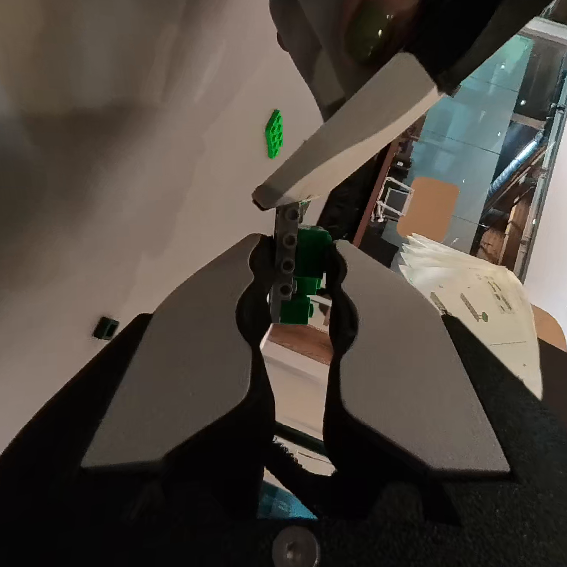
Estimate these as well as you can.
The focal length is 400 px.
1. How much farther into the scene does the surface at (555,398) lie than the surface at (462,5)?
39.0 centimetres
2. Find the depth of the surface at (426,76).
9.6 centimetres
3. In this image, is the surface at (233,199) over 60 centimetres away from the camera? Return a boolean.
False
